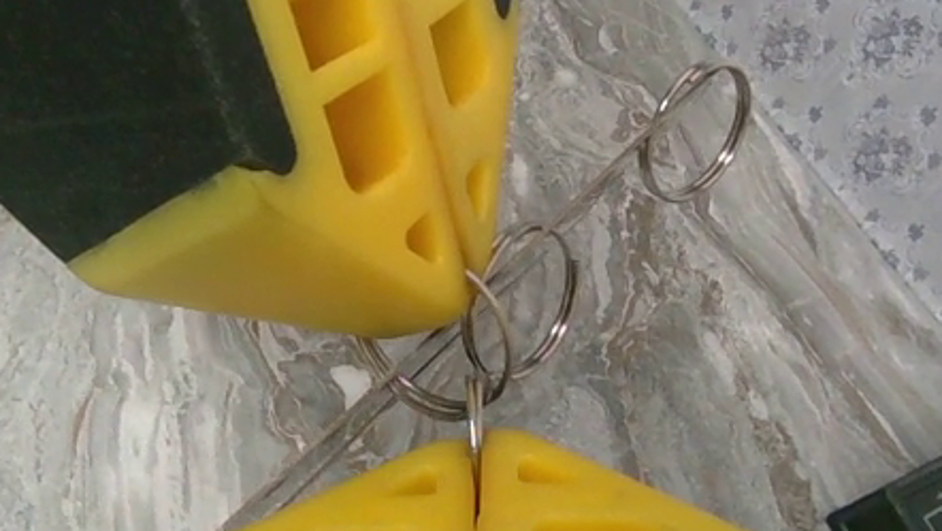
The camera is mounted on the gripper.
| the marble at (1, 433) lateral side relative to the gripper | left |
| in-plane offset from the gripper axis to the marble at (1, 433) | 0.174 metres to the left, 0.151 metres down |
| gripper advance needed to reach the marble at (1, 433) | 0.167 metres |
